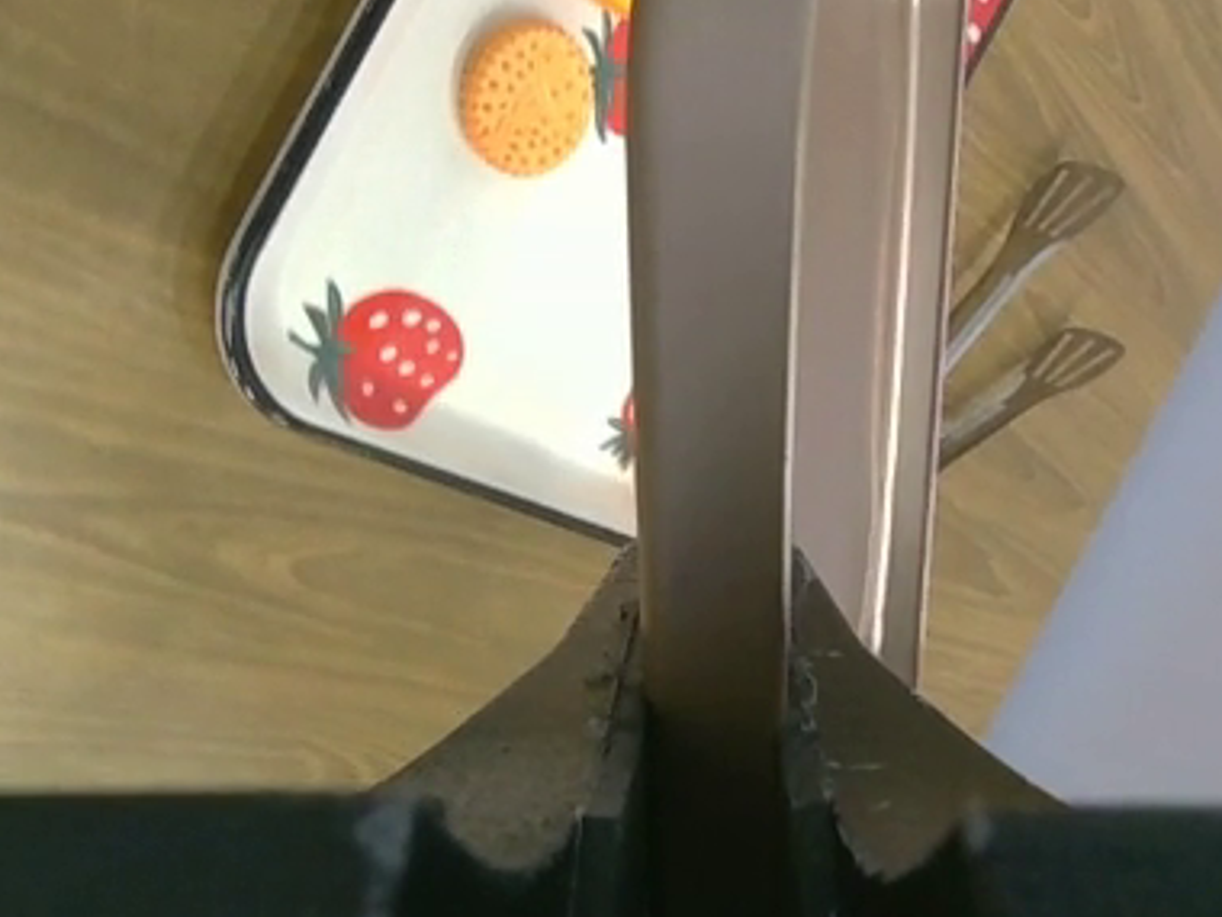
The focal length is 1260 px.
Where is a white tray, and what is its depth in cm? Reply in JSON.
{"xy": [500, 381], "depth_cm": 44.5}
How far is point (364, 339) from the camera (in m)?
0.397
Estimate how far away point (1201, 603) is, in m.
0.911
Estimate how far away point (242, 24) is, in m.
0.336
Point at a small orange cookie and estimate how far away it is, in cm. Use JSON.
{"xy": [528, 91], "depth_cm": 39.2}
